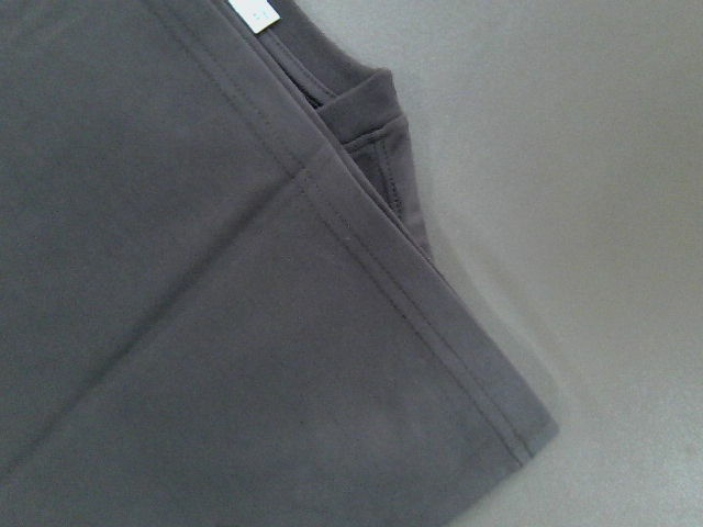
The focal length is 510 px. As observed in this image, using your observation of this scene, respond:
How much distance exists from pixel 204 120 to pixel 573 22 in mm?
149

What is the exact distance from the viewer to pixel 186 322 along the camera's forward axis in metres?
0.199

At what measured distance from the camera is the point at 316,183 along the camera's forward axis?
0.196 meters

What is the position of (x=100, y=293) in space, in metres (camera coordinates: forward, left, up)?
(0.200, 0.099, -0.013)

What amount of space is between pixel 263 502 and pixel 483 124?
17.0 centimetres

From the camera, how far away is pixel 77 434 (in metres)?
0.201

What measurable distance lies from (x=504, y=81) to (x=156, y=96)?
5.36 inches

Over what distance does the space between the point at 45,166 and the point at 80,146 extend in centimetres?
1.6

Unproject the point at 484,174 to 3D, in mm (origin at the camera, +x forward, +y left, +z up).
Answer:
(199, -52, 34)

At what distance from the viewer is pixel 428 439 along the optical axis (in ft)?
0.643

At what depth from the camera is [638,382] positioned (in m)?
0.197

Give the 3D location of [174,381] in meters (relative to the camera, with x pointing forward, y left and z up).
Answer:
(0.199, 0.070, -0.047)

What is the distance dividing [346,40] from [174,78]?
2.72 inches

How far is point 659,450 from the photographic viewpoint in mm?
197

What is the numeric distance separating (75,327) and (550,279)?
0.188m

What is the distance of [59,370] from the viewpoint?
0.201m

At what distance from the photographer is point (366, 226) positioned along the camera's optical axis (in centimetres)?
19.5

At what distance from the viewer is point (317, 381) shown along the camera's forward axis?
0.647ft
